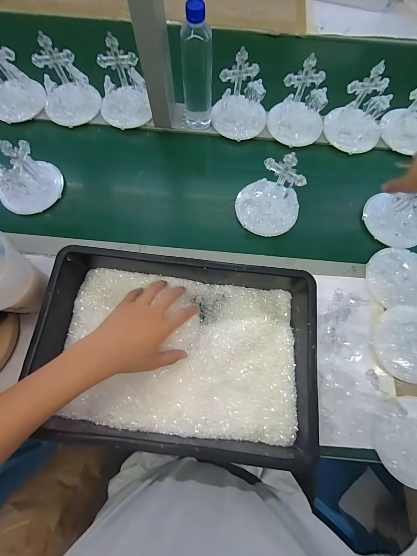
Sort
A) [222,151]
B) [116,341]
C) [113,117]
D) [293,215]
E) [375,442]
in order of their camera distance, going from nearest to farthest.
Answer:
[116,341]
[375,442]
[293,215]
[113,117]
[222,151]

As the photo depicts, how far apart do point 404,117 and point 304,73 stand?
255mm

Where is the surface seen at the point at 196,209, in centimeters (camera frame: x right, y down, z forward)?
(-4.3, -24.5, 90.6)

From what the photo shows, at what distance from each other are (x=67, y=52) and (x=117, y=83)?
4.09 inches

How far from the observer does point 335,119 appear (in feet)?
1.939

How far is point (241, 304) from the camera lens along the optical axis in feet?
1.499

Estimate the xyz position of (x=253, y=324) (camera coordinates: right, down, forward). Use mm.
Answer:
(76, 80, 434)

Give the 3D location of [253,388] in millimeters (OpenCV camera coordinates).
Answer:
(71, 176, 405)

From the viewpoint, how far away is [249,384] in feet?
1.340

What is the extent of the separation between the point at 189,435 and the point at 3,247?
1.169ft

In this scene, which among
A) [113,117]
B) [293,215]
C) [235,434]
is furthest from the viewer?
[113,117]

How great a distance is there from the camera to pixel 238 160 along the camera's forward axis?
0.705 m

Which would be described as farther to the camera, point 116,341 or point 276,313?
point 276,313

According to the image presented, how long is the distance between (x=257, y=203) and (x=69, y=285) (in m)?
0.389

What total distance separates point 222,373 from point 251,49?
875mm

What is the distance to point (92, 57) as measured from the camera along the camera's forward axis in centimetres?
54.3

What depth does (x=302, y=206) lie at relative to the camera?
2.216ft

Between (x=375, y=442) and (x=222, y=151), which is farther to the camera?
(x=222, y=151)

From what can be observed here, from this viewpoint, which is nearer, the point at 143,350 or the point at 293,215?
the point at 143,350

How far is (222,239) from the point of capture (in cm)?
97.4

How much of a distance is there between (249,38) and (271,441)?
0.970 meters

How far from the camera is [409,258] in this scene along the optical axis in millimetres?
489

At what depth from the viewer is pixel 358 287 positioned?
0.491m
